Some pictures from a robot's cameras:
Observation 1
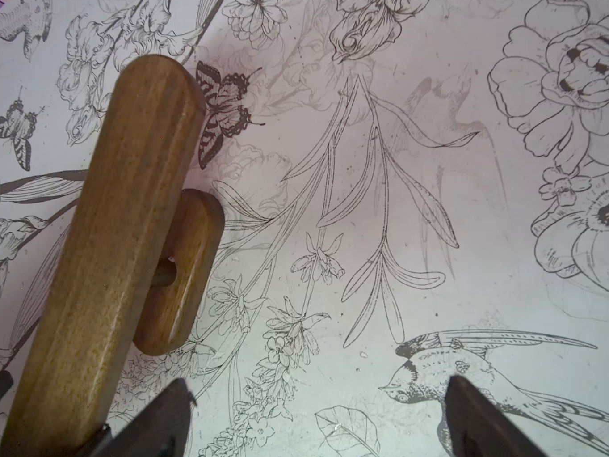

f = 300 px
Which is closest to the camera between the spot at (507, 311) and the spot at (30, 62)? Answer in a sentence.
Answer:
Of the spot at (507, 311) and the spot at (30, 62), nearest the camera position is the spot at (507, 311).
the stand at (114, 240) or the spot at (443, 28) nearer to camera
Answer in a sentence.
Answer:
For the stand at (114, 240) versus the spot at (443, 28), closer to the camera is the stand at (114, 240).
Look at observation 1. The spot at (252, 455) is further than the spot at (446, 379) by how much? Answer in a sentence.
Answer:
The spot at (252, 455) is more remote from the camera than the spot at (446, 379) by 4.0 cm.
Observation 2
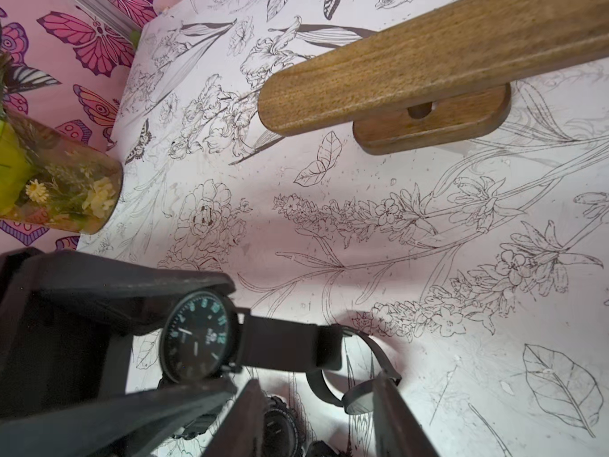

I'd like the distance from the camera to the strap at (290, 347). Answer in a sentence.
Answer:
The strap at (290, 347) sits 14.1 cm from the camera.
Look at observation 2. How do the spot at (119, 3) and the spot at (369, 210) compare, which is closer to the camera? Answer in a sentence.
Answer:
The nearer to the camera, of the spot at (119, 3) and the spot at (369, 210), is the spot at (369, 210).
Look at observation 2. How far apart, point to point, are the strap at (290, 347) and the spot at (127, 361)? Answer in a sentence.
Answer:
The distance from the strap at (290, 347) to the spot at (127, 361) is 10.3 cm.
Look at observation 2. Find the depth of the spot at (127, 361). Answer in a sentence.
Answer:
Looking through the camera, the spot at (127, 361) is about 17.7 cm away.
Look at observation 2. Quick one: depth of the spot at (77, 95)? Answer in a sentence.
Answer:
The camera is separated from the spot at (77, 95) by 68.3 cm.
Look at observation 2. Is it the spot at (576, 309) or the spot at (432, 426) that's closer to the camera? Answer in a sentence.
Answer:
Between the spot at (432, 426) and the spot at (576, 309), the nearer to the camera turns out to be the spot at (576, 309).
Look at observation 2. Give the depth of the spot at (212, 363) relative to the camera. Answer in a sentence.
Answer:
From where the picture was taken, the spot at (212, 363) is about 12.9 cm away.
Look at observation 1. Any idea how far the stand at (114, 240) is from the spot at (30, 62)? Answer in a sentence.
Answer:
The vector from the stand at (114, 240) to the spot at (30, 62) has a length of 32.6 cm.
